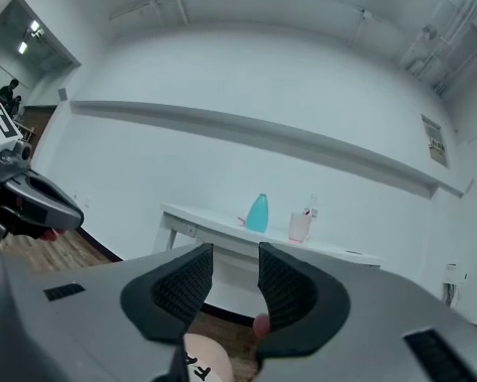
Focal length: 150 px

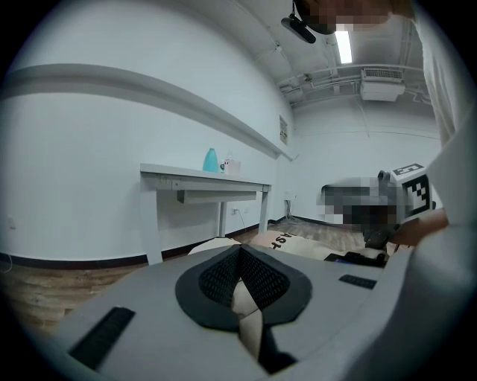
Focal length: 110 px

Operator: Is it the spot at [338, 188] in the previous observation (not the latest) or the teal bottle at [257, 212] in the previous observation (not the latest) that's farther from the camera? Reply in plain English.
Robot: Farther: the spot at [338, 188] in the previous observation (not the latest)
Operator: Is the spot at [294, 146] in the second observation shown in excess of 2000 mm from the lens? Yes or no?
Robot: yes
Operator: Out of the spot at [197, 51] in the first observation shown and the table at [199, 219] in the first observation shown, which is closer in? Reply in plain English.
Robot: It's the table at [199, 219] in the first observation shown.
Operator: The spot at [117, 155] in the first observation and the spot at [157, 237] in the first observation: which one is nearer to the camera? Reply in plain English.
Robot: It looks like the spot at [157, 237] in the first observation is nearer.
